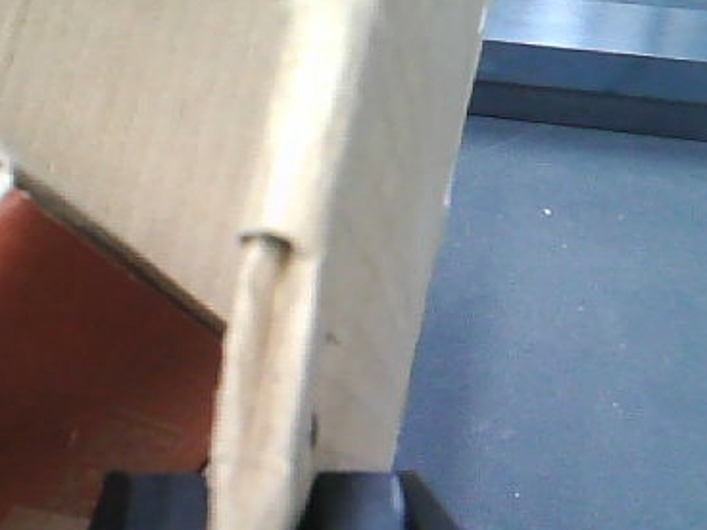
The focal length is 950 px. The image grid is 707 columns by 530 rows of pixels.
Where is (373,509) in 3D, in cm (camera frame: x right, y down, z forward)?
(0.2, 2.4, 9.3)

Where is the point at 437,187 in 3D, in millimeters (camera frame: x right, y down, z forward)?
(14, -13, 160)

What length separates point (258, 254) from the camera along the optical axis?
8.5 cm

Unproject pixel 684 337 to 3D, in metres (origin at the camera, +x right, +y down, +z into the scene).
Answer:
(0.222, 0.049, 0.670)

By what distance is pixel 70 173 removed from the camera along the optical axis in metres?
0.288

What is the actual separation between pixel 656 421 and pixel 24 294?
22.12 inches

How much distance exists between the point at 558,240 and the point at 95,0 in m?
0.500

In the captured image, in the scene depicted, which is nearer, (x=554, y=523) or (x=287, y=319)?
(x=287, y=319)

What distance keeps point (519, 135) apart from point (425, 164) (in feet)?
2.247

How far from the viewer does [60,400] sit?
5.54 inches

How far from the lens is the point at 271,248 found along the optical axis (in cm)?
8.5

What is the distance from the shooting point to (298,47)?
9.0cm

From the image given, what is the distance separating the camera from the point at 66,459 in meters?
0.150

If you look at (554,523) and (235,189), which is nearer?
(235,189)

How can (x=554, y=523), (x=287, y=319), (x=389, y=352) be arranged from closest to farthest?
(x=287, y=319), (x=389, y=352), (x=554, y=523)

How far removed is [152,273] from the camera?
0.478 feet

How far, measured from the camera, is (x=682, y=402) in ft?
2.079

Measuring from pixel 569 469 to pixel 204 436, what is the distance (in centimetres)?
46.6

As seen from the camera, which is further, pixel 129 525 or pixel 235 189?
pixel 235 189

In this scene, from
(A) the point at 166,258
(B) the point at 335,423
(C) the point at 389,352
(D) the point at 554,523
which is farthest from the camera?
(D) the point at 554,523

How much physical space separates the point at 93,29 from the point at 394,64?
0.224 metres

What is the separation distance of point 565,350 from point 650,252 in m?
0.114

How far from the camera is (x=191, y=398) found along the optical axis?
0.550 feet
